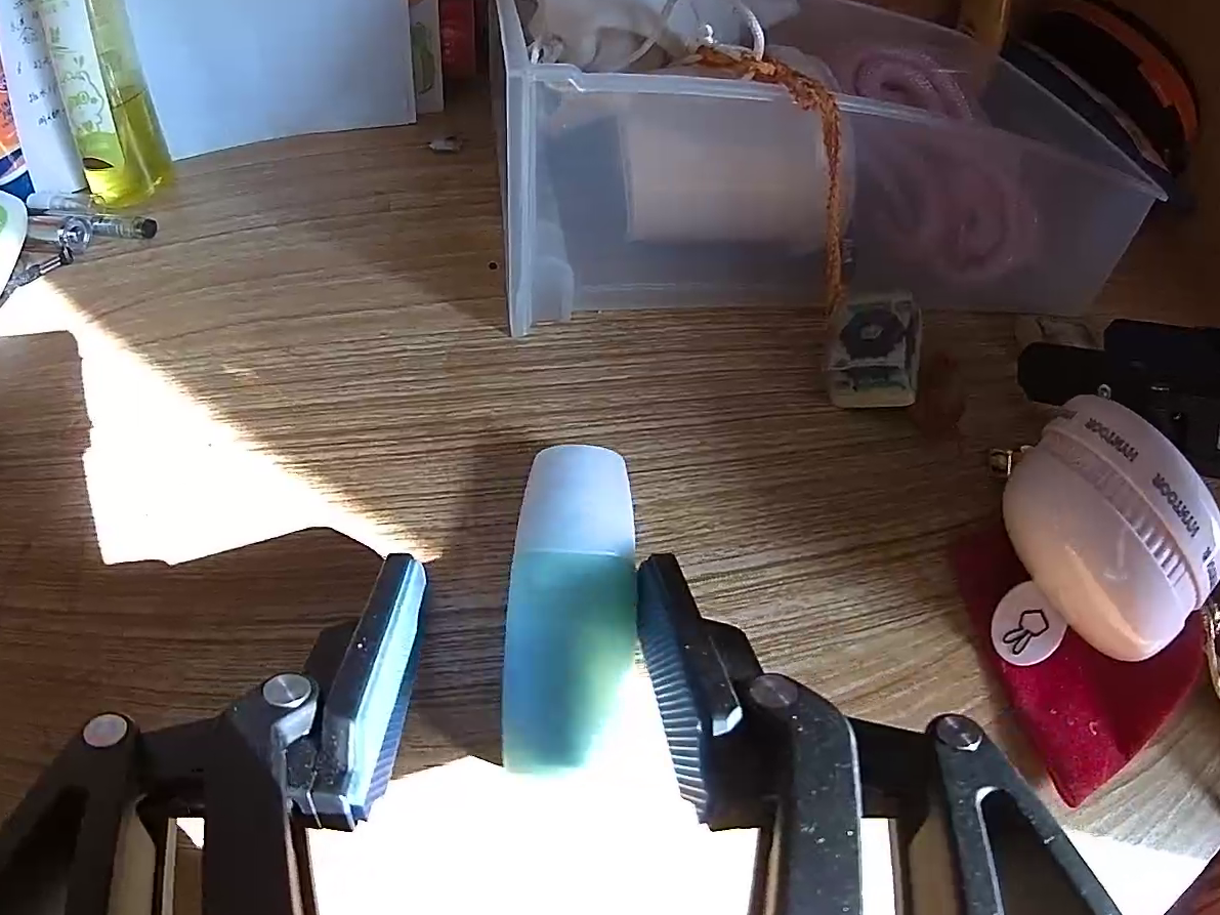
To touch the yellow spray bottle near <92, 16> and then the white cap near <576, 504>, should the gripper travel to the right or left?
right
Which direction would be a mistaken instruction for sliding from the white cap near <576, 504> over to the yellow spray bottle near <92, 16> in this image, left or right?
right
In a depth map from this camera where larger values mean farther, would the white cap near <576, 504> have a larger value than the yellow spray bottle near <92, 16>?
no
